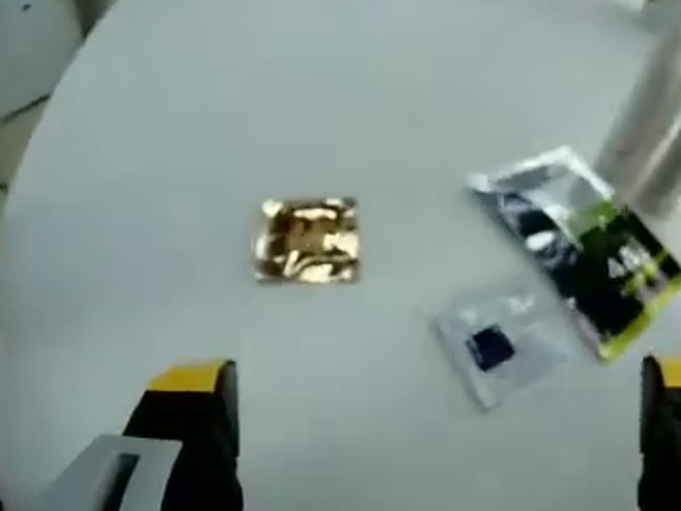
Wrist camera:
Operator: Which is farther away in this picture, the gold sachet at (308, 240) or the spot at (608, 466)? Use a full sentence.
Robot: From the camera's viewpoint, the farther of the gold sachet at (308, 240) and the spot at (608, 466) is the gold sachet at (308, 240).
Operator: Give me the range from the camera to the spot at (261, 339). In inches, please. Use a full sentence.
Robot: Measured from the camera, the spot at (261, 339) is 7.9 inches away.
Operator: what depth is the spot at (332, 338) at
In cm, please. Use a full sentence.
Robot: The range from the camera to the spot at (332, 338) is 19.9 centimeters.
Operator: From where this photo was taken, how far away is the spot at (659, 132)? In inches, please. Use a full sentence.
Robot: The camera is separated from the spot at (659, 132) by 7.7 inches.
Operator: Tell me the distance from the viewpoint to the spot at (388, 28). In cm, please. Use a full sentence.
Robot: Measured from the camera, the spot at (388, 28) is 40.7 centimeters away.
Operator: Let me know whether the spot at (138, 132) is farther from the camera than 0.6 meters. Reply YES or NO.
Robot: NO
